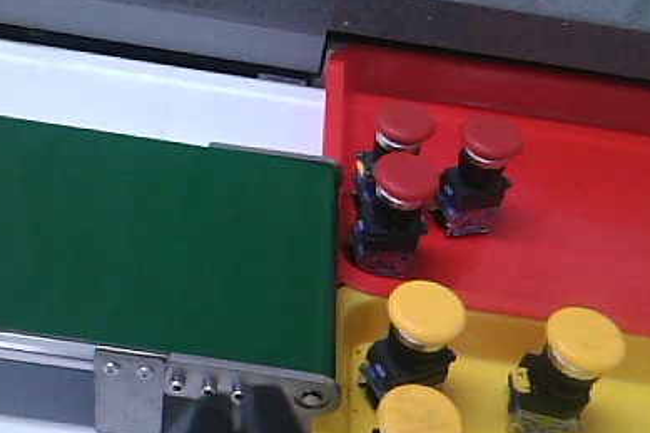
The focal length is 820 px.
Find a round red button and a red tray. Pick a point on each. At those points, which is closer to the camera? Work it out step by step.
Round red button: at (405, 178), depth: about 46.0 cm
Red tray: at (639, 214), depth: about 57.2 cm
Depths: 46.0 < 57.2
Closer: round red button
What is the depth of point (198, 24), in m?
0.626
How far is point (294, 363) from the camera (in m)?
0.376
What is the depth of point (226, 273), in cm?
41.1
